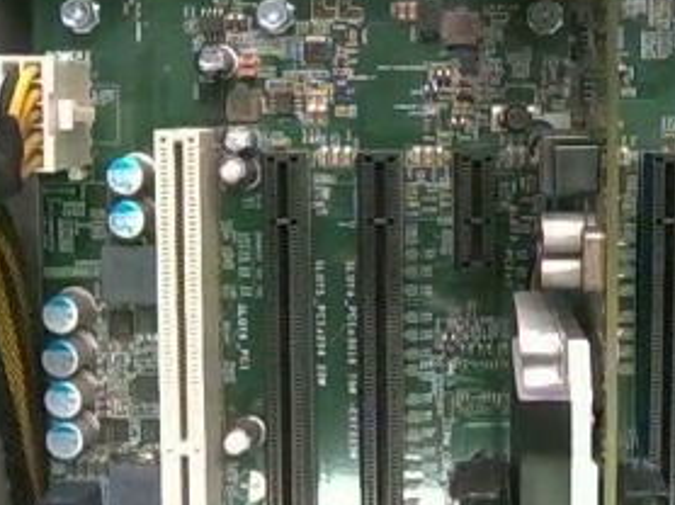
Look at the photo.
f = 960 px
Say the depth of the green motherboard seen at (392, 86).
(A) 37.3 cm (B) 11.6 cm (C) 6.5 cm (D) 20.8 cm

D

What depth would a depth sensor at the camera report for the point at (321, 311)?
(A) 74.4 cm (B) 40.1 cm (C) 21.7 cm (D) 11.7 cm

C

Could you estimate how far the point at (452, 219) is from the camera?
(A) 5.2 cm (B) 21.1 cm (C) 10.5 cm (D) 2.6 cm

B

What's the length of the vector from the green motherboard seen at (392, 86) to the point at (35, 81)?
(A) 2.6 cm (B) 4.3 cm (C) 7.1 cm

C

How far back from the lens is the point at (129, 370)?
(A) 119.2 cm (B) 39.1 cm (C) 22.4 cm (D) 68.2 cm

C

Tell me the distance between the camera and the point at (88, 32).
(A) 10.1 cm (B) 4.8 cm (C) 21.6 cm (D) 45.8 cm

C

